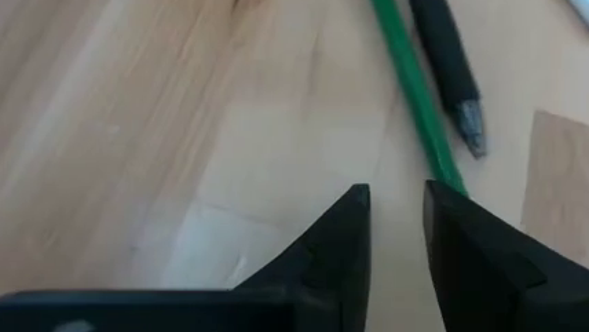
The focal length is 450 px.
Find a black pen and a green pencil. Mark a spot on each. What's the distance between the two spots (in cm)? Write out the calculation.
Black pen: pixel (442, 66), depth ≈ 13.4 cm
Green pencil: pixel (412, 79), depth ≈ 13.4 cm
Gap in the image plane ≈ 1.0 cm
Depth gap = 13.4 - 13.4 = 0.0 cm
Straight-line distance = √(gap in the image plane² + depth gap²) = √(1.0² + 0.0²) = 1.0 cm
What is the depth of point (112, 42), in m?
0.126
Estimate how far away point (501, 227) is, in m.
0.078
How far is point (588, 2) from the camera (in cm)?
15.2
